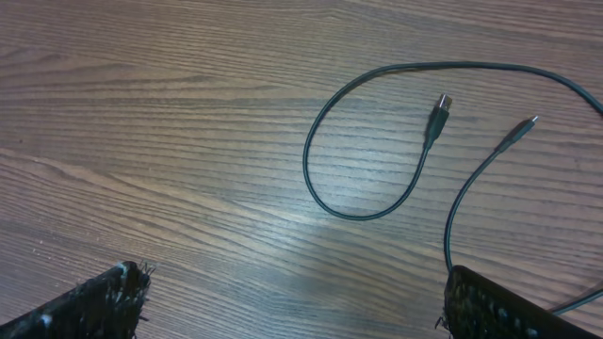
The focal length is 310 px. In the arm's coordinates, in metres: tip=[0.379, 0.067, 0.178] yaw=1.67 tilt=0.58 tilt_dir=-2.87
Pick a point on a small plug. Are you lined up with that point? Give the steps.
Small plug: at (522, 128)
Where the gripper would land: (322, 235)
Gap right in the picture ≈ 0.175 m
Gap up in the picture ≈ 0.094 m
Picture right, in the arm's axes = (cos(yaw), sin(yaw)) = (cos(1.67), sin(1.67)) = (-0.099, 0.995)
Picture up, in the arm's axes = (-sin(yaw), cos(yaw)) = (-0.995, -0.099)
Move = gap right × picture right + gap up × picture up = 0.175 × (-0.099, 0.995) + 0.094 × (-0.995, -0.099) = (-0.111, 0.165) m
New position = tip + move = (0.379, 0.067) + (-0.111, 0.165) = (0.268, 0.232) m
Length of the move = √((-0.111)² + 0.165²) = 0.199 m
Lined up (within 0.02 m)? 0.199 ≥ 0.02, so no
